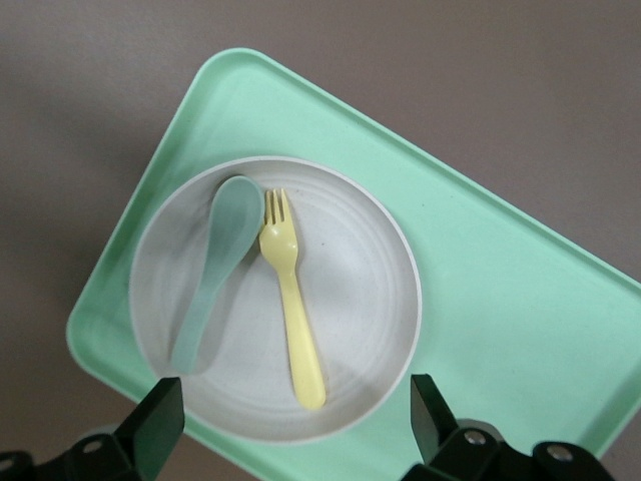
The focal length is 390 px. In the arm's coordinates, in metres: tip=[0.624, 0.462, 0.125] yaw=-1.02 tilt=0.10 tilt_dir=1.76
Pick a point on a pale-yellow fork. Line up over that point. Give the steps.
Pale-yellow fork: at (289, 301)
Where the gripper would land: (321, 311)
Error right in the image ~ -0.021 m
Error up in the image ~ 0.010 m
Image right, in the arm's axes = (cos(yaw), sin(yaw)) = (cos(-1.02), sin(-1.02)) = (0.523, -0.852)
Image up, in the arm's axes = (-sin(yaw), cos(yaw)) = (0.852, 0.523)
Move = error right * image right + error up * image up = -0.021 * (0.523, -0.852) + 0.010 * (0.852, 0.523) = (-0.002, 0.023) m
Target = tip + move = (0.624, 0.462) + (-0.002, 0.023) = (0.622, 0.485) m
Length of the move = sqrt((-0.002)**2 + 0.023**2) = 0.023 m
Lined up already (within 0.02 m)? 0.023 >= 0.02, so no
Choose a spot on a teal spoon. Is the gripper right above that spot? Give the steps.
Teal spoon: at (215, 261)
Where the gripper would land: (321, 311)
Error right in the image ~ -0.068 m
Error up in the image ~ 0.040 m
Image right, in the arm's axes = (cos(yaw), sin(yaw)) = (cos(-1.02), sin(-1.02)) = (0.523, -0.852)
Image up, in the arm's axes = (-sin(yaw), cos(yaw)) = (0.852, 0.523)
Move = error right * image right + error up * image up = -0.068 * (0.523, -0.852) + 0.040 * (0.852, 0.523) = (-0.001, 0.079) m
Target = tip + move = (0.624, 0.462) + (-0.001, 0.079) = (0.623, 0.541) m
Length of the move = sqrt((-0.001)**2 + 0.079**2) = 0.079 m
Lined up (within 0.02 m)? 0.079 >= 0.02, so no
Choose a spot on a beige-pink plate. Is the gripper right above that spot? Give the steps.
Beige-pink plate: at (360, 301)
Where the gripper would land: (321, 311)
Error right in the image ~ 0.027 m
Error up in the image ~ 0.008 m
Image right, in the arm's axes = (cos(yaw), sin(yaw)) = (cos(-1.02), sin(-1.02)) = (0.523, -0.852)
Image up, in the arm's axes = (-sin(yaw), cos(yaw)) = (0.852, 0.523)
Move = error right * image right + error up * image up = 0.027 * (0.523, -0.852) + 0.008 * (0.852, 0.523) = (0.021, -0.019) m
Target = tip + move = (0.624, 0.462) + (0.021, -0.019) = (0.645, 0.443) m
Length of the move = sqrt(0.021**2 + (-0.019)**2) = 0.028 m
Lined up (within 0.02 m)? 0.028 >= 0.02, so no
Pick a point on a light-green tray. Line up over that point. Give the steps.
Light-green tray: at (501, 301)
Where the gripper would land: (321, 311)
Error right in the image ~ 0.127 m
Error up in the image ~ 0.008 m
Image right, in the arm's axes = (cos(yaw), sin(yaw)) = (cos(-1.02), sin(-1.02)) = (0.523, -0.852)
Image up, in the arm's axes = (-sin(yaw), cos(yaw)) = (0.852, 0.523)
Move = error right * image right + error up * image up = 0.127 * (0.523, -0.852) + 0.008 * (0.852, 0.523) = (0.073, -0.104) m
Target = tip + move = (0.624, 0.462) + (0.073, -0.104) = (0.697, 0.358) m
Length of the move = sqrt(0.073**2 + (-0.104)**2) = 0.127 m
Lined up already (within 0.02 m)? 0.127 >= 0.02, so no
